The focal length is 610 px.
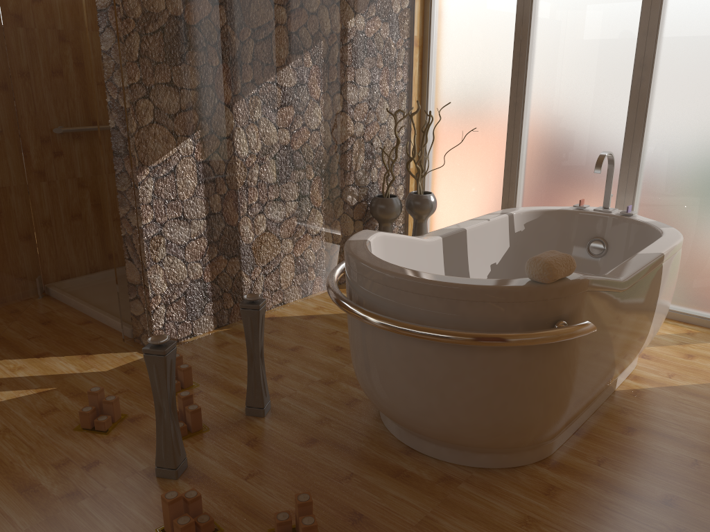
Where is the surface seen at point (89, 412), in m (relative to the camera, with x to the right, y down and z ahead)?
(-0.97, 0.54, 2.25)

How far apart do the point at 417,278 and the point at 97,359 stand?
1.76 meters

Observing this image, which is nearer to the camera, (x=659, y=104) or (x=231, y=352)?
(x=231, y=352)

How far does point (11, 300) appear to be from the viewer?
3169 mm

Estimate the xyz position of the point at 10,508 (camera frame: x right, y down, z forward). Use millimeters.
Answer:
(-1041, 733, 1855)

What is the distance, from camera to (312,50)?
3.24 meters

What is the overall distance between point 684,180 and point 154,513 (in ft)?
9.52

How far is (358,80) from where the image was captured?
3.56 metres

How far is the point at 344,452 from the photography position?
84.1 inches

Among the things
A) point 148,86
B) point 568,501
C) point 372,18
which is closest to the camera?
point 568,501

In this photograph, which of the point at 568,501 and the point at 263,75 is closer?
the point at 568,501

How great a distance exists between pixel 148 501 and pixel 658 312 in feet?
6.76

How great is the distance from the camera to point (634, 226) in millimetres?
2962

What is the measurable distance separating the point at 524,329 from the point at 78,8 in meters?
3.16

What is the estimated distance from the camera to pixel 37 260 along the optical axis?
356 cm

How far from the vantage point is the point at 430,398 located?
1888mm

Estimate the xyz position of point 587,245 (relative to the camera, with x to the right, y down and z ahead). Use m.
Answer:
(1.18, -0.10, 3.13)

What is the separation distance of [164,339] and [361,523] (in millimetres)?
812

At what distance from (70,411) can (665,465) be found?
2176mm

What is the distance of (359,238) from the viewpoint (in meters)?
2.21

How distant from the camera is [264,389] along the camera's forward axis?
2.35 meters

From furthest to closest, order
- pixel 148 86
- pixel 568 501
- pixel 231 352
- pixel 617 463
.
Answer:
pixel 231 352, pixel 148 86, pixel 617 463, pixel 568 501
